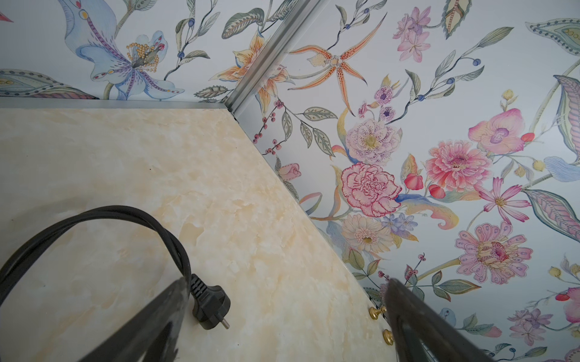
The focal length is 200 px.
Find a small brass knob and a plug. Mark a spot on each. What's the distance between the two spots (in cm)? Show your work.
Small brass knob: at (375, 312), depth: about 49.0 cm
Plug: at (212, 300), depth: about 22.1 cm
Offset across the image: about 34.5 cm
Depth offset = 49.0 - 22.1 = 26.9 cm
Distance = sqrt(offset across the image^2 + depth offset^2) = sqrt(34.5^2 + 26.9^2) = 43.7 cm
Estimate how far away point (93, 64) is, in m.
0.27
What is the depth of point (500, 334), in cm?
51.6
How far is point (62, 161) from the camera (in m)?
0.22
